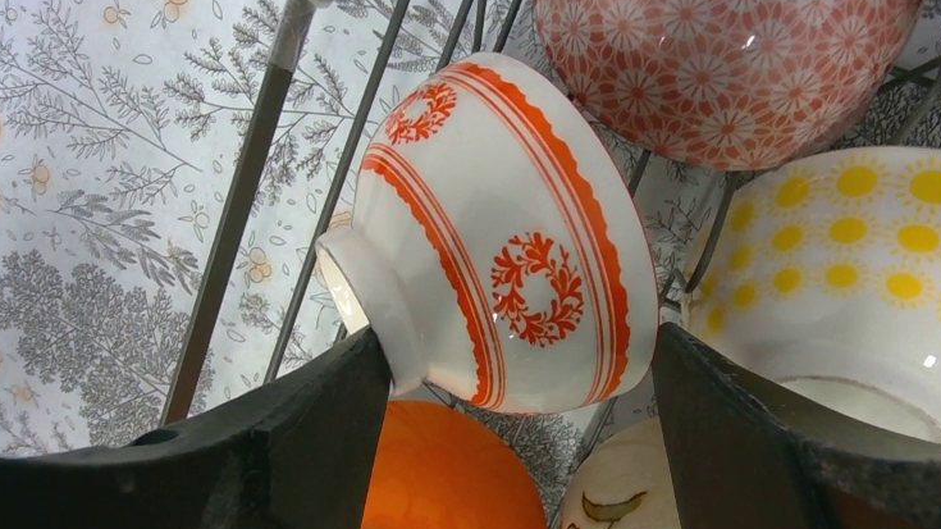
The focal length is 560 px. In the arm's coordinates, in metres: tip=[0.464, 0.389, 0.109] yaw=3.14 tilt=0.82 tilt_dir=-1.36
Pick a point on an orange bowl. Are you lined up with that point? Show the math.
Orange bowl: at (452, 510)
Where the gripper would land if it went straight down: (520, 334)
Error right in the picture ≈ -0.037 m
Error up in the picture ≈ -0.077 m
Picture right, in the arm's axes = (cos(yaw), sin(yaw)) = (cos(3.14), sin(3.14)) = (-1.000, 0.002)
Picture up, in the arm's axes = (-sin(yaw), cos(yaw)) = (-0.002, -1.000)
Move = error right × picture right + error up × picture up = -0.037 × (-1.000, 0.002) + (-0.077) × (-0.002, -1.000) = (0.037, 0.077) m
Target = tip + move = (0.464, 0.389) + (0.037, 0.077) = (0.501, 0.466) m
Distance to move = √(0.037² + 0.077²) = 0.085 m
Lined up (within 0.02 m)? 0.085 ≥ 0.02, so no
